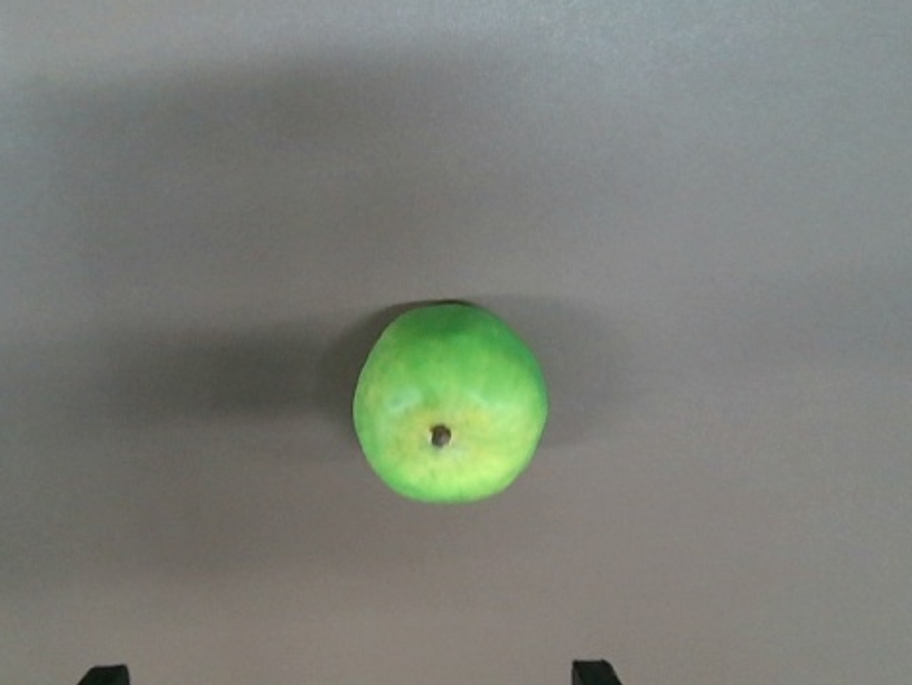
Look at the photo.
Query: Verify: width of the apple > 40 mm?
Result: yep
